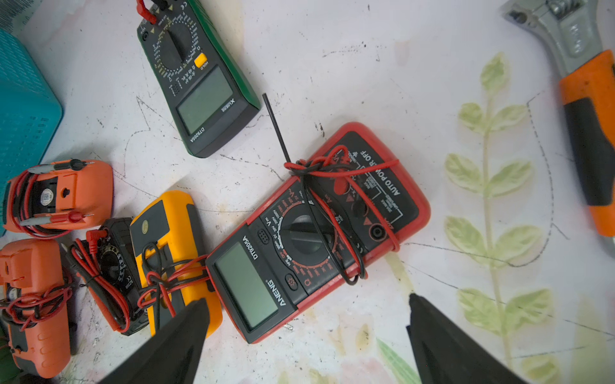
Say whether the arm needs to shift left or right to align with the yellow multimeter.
left

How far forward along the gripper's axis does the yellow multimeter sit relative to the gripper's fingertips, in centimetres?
10.8

